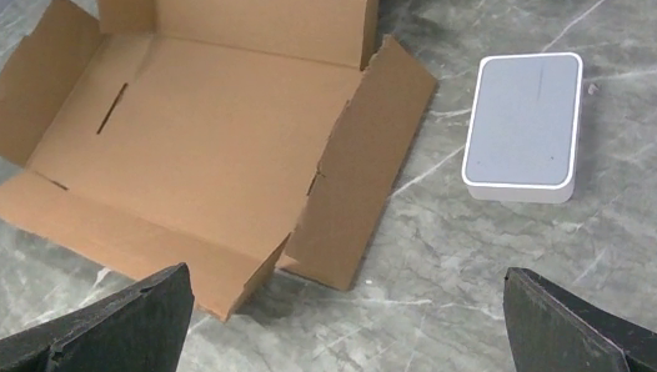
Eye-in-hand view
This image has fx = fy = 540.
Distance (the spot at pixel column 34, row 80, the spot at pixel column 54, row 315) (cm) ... 24.2
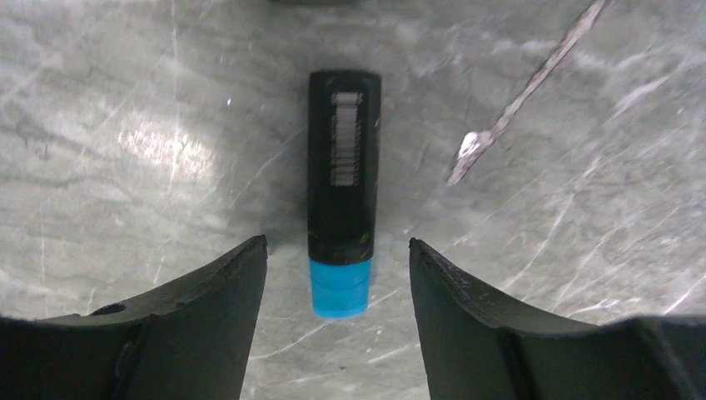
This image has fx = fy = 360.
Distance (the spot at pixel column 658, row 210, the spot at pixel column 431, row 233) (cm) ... 12.0
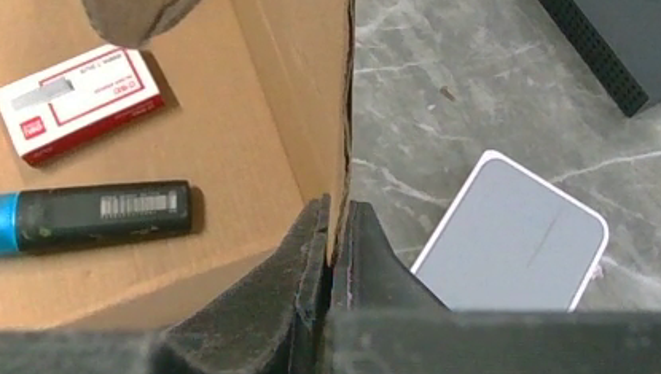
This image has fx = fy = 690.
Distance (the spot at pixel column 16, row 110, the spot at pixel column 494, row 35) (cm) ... 24.5
